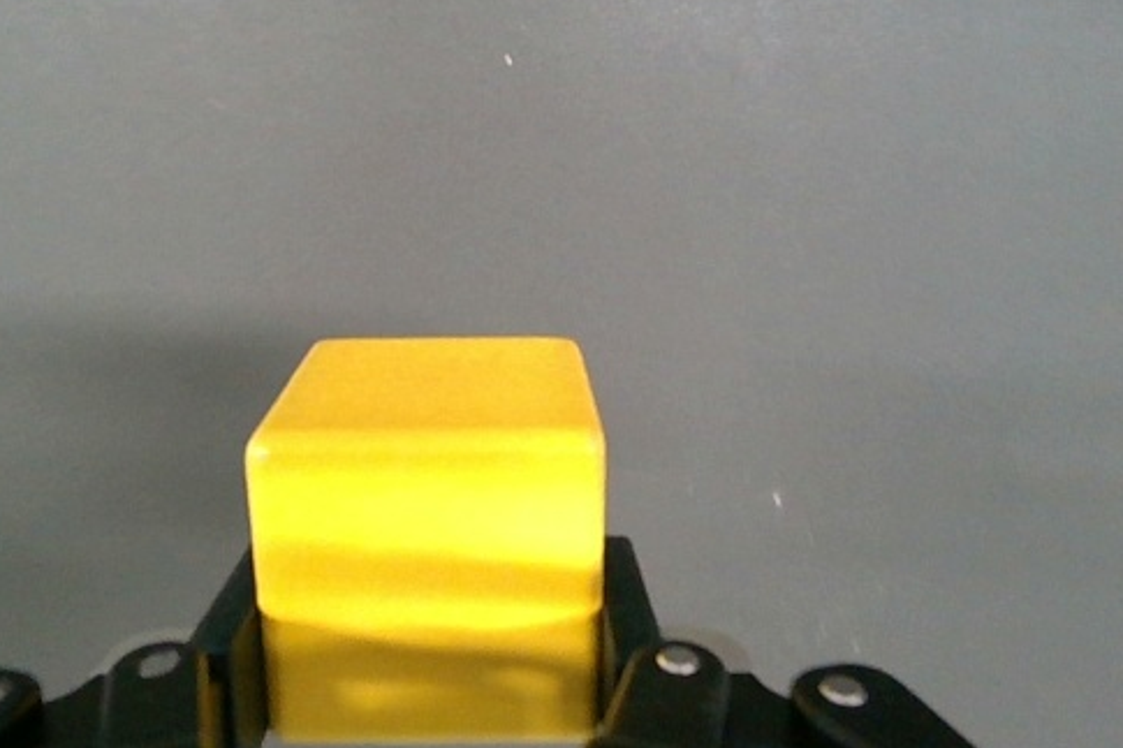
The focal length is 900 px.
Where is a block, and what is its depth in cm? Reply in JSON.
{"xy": [424, 471], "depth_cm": 12.3}
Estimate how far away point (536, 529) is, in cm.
12.5
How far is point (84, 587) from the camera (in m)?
0.432
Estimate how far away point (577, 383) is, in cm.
14.8
